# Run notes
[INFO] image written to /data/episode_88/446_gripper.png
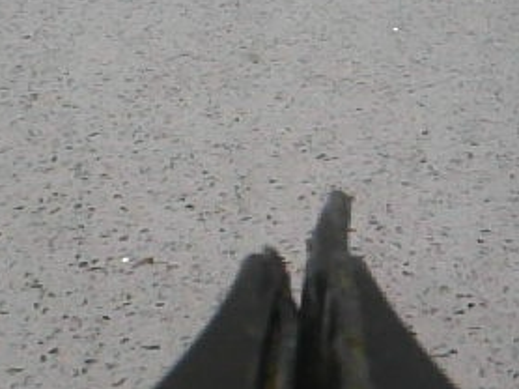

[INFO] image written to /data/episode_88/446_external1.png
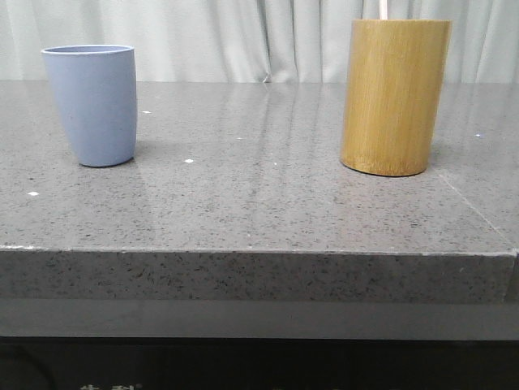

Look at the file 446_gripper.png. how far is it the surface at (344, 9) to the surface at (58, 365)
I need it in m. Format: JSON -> {"estimate_m": 0.249}
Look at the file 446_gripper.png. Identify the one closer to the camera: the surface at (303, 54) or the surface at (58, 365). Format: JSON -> {"estimate": "surface at (58, 365)"}
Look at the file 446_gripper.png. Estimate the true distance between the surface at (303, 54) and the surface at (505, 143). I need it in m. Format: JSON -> {"estimate_m": 0.099}
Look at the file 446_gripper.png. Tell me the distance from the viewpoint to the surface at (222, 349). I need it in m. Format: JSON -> {"estimate_m": 0.093}
